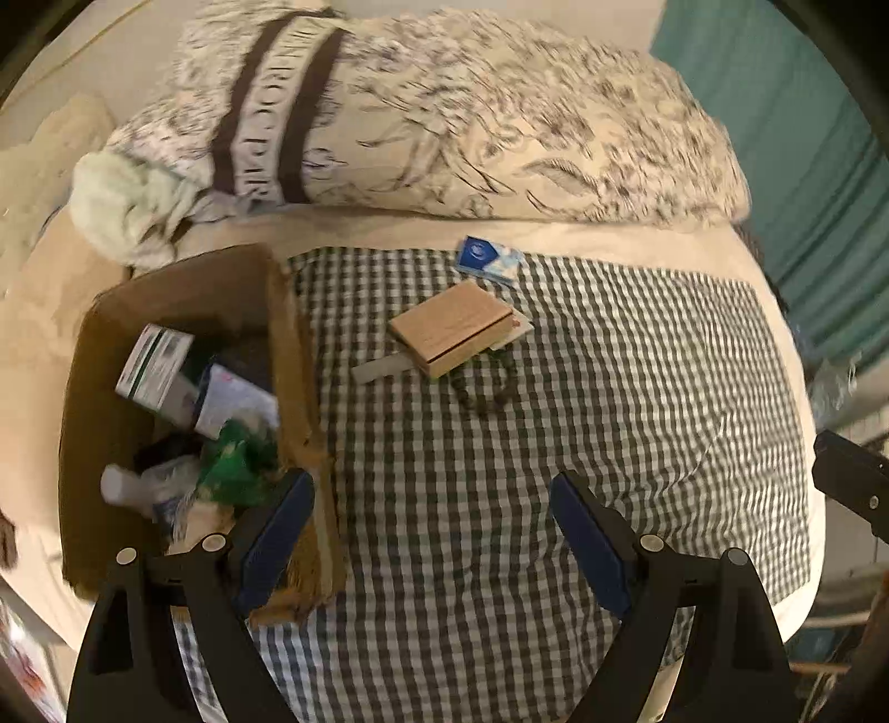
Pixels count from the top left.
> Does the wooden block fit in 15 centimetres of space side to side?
Yes
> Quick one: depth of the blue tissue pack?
39.6 centimetres
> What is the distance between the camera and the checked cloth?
33.0 centimetres
